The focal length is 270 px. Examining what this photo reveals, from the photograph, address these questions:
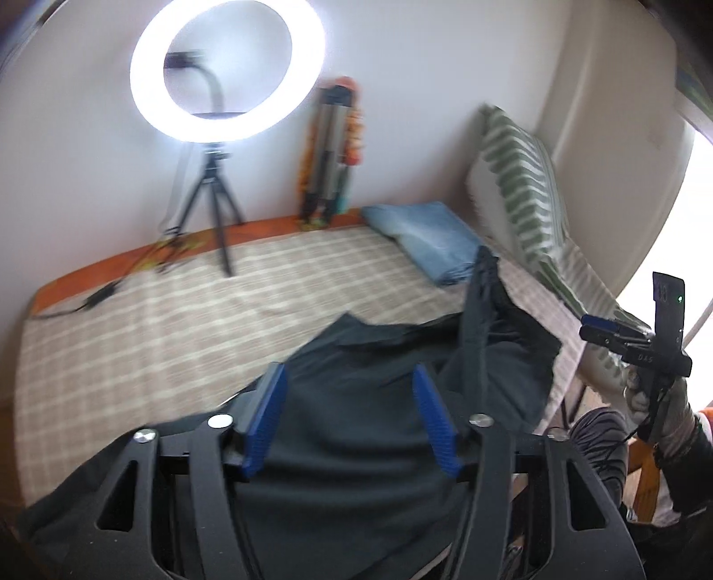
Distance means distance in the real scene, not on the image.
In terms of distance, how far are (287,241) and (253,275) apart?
0.116 m

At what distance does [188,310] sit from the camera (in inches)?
14.19

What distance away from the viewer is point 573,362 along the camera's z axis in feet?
1.427

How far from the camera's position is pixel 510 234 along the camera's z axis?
697mm

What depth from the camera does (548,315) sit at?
1.772 feet

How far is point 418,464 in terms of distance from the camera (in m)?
0.249

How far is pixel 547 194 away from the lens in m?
0.709

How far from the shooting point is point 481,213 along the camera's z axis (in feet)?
2.468

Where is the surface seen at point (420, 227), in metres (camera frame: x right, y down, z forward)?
(0.151, -0.146, 0.585)

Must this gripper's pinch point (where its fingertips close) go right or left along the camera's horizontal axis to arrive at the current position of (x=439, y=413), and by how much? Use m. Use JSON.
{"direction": "right", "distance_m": 0.028}

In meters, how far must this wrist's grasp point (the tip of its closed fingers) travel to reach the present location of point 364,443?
0.180

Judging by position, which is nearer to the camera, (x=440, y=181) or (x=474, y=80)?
(x=474, y=80)

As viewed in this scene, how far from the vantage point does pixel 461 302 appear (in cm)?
50.0

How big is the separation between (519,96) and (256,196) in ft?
3.081

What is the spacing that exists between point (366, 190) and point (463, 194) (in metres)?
0.430

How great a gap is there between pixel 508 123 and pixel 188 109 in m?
0.818

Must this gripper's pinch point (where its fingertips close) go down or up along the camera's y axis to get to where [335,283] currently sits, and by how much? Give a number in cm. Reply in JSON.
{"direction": "up", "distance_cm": 5.1}

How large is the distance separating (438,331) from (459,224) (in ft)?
1.222

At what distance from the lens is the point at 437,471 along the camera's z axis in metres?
0.244

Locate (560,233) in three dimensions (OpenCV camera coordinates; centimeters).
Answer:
(78.8, -22.7, 80.1)

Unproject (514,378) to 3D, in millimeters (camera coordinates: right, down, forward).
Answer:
(252, 133, 359)

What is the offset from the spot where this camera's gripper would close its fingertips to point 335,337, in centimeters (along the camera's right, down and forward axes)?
(-2.1, 2.1, 21.6)

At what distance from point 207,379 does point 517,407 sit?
0.422m

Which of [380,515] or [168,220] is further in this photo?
[168,220]

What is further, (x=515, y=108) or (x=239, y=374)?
(x=515, y=108)

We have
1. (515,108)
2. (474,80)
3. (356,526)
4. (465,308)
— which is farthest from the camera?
(515,108)

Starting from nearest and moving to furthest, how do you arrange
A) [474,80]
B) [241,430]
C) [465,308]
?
1. [241,430]
2. [465,308]
3. [474,80]
